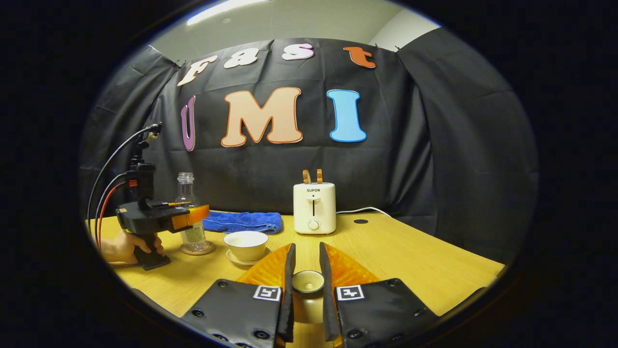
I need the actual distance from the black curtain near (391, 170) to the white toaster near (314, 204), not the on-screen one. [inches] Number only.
17.4
